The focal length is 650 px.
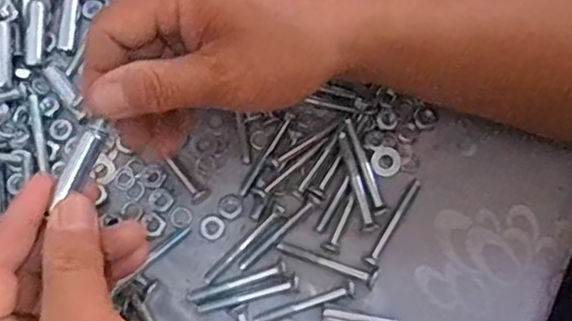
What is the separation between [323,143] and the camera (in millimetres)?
367

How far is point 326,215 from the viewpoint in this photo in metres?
0.362

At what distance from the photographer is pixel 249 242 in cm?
35.7

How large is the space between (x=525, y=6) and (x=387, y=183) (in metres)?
0.120

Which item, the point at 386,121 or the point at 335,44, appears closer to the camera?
the point at 335,44

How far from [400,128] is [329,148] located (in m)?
0.046

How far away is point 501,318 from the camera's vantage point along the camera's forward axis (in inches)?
13.81

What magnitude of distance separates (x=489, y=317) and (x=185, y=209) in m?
0.175

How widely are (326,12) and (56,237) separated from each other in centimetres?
15.6

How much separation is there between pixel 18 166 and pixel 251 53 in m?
0.163

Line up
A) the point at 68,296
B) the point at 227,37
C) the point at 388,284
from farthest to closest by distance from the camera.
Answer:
the point at 388,284
the point at 227,37
the point at 68,296

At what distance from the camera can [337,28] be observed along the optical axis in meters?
0.302

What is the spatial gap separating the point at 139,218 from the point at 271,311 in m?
0.089

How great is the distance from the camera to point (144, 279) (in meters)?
0.354

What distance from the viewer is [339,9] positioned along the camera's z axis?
1.007 ft

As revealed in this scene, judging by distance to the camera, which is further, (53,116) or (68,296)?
(53,116)

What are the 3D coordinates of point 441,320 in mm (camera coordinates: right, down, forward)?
(83, 85, 350)

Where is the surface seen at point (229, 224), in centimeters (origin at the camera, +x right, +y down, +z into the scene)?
(-3.1, 3.5, 36.3)

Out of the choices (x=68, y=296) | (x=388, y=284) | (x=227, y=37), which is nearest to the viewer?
(x=68, y=296)

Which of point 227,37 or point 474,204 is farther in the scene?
point 474,204

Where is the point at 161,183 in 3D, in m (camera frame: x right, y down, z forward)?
(-0.070, 0.013, 0.370)

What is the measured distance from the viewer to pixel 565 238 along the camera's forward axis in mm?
364

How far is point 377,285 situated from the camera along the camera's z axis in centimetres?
35.2
